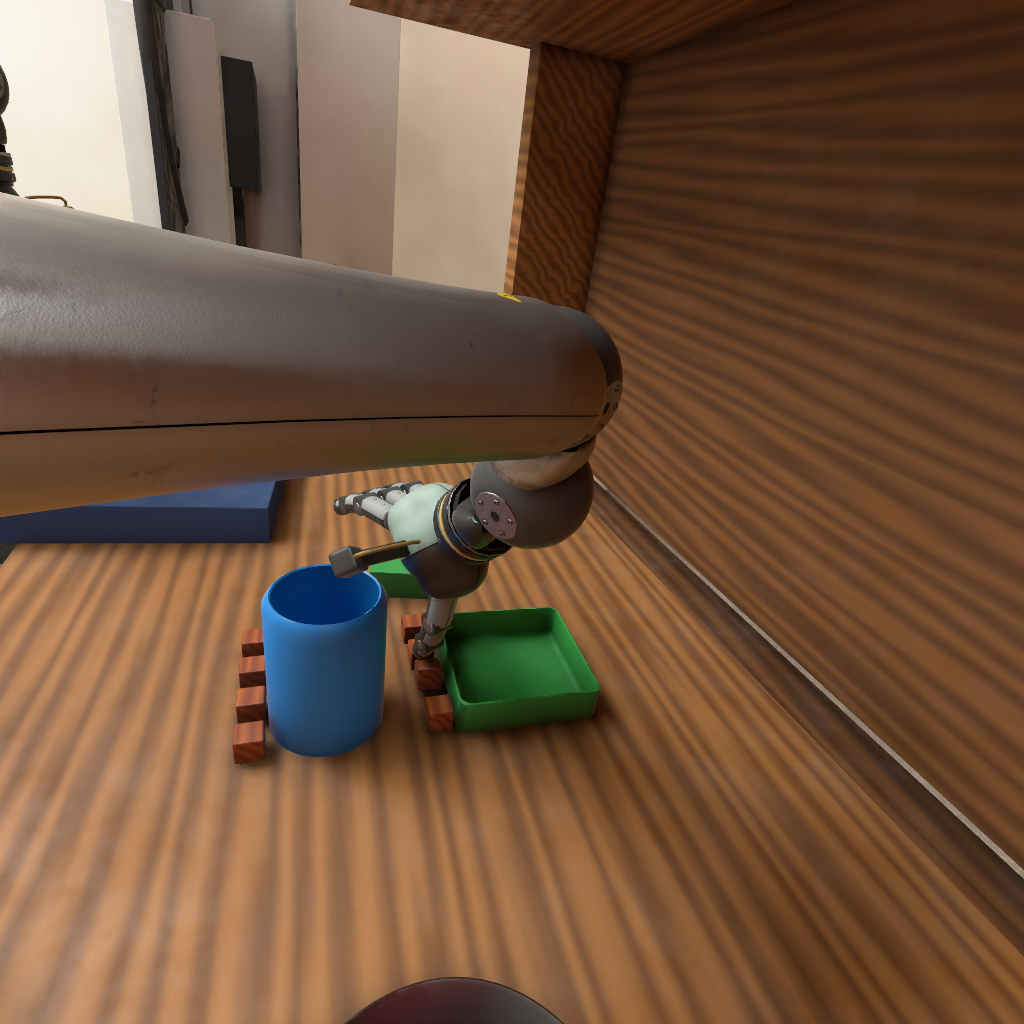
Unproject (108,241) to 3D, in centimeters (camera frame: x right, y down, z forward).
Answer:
(-9.2, -6.1, 13.7)

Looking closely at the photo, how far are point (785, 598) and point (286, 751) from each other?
1.802 feet

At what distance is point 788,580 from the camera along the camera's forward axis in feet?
2.270

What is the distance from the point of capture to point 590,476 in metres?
0.361

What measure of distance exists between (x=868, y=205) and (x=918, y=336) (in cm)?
14.6

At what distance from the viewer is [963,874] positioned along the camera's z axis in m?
0.489

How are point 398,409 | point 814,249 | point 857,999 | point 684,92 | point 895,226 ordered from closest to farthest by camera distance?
1. point 398,409
2. point 857,999
3. point 895,226
4. point 814,249
5. point 684,92

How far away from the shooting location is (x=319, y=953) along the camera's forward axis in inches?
13.95

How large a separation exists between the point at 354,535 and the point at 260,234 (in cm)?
122.7

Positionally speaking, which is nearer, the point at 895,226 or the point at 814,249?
the point at 895,226

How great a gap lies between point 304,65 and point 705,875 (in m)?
1.628

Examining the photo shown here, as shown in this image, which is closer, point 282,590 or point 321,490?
point 282,590

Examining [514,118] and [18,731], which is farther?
[514,118]

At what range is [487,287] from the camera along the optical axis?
254.9cm

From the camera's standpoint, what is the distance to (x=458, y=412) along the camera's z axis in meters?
0.220

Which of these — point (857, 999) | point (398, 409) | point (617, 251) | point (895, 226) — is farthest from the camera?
point (617, 251)

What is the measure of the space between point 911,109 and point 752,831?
2.082 feet

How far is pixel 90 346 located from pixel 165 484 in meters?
0.042

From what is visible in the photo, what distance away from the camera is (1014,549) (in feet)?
1.553

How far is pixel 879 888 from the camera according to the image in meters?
0.436

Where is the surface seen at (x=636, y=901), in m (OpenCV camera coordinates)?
(0.084, 0.262, 0.405)

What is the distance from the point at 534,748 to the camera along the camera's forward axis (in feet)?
1.683

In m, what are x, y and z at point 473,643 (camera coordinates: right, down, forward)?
(-0.040, 0.136, 0.624)
